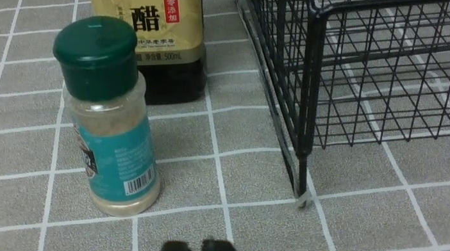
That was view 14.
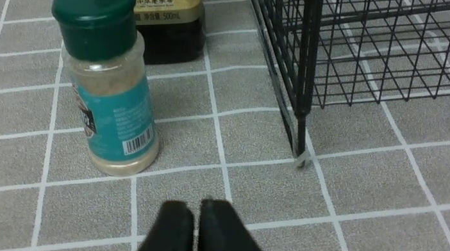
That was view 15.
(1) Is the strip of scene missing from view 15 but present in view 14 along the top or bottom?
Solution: top
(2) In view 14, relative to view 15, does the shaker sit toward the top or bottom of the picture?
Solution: bottom
